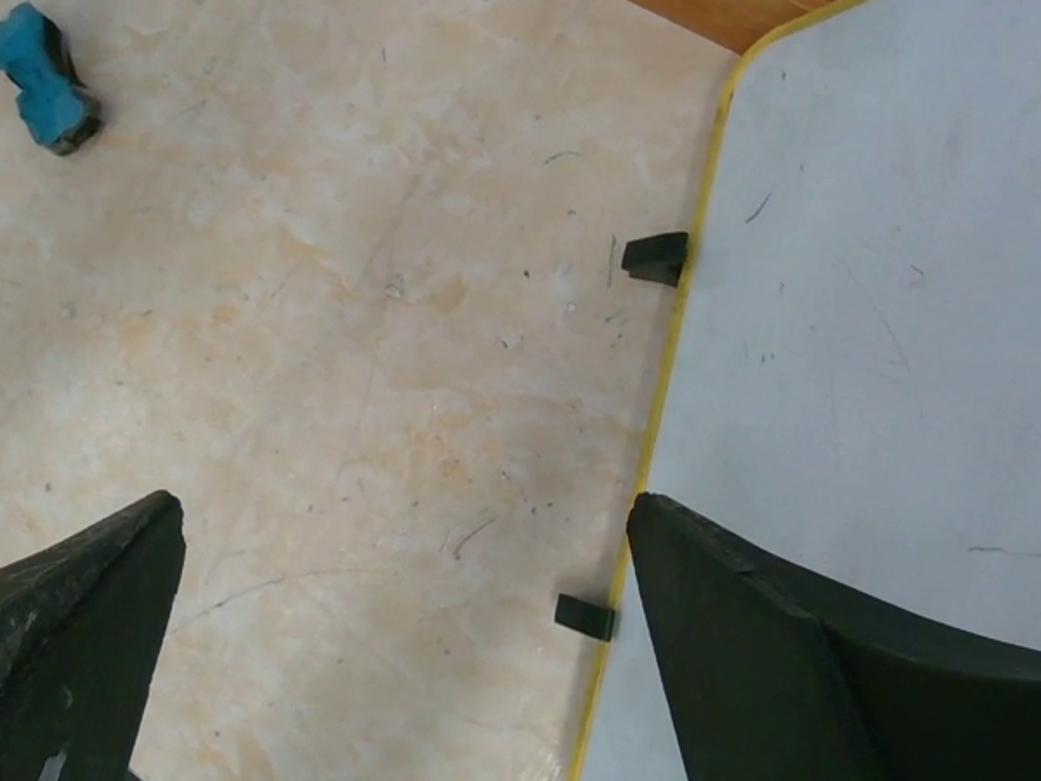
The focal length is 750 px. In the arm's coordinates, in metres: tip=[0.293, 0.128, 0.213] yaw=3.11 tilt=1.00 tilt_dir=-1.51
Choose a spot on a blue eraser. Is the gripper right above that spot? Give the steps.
Blue eraser: pixel (25, 40)
Where the gripper would land: (479, 498)
Offset right in the image: about -0.227 m
Offset up in the image: about 0.227 m
Image right, in the arm's axes = (cos(yaw), sin(yaw)) = (cos(3.11), sin(3.11)) = (-1.000, 0.032)
Image up, in the arm's axes = (-sin(yaw), cos(yaw)) = (-0.032, -1.000)
Move = offset right * image right + offset up * image up = -0.227 * (-1.000, 0.032) + 0.227 * (-0.032, -1.000) = (0.220, -0.234) m
New position = tip + move = (0.293, 0.128) + (0.220, -0.234) = (0.513, -0.106) m
Distance to move = sqrt(0.220^2 + (-0.234)^2) = 0.321 m
Lined up (within 0.02 m)? 0.321 >= 0.02, so no
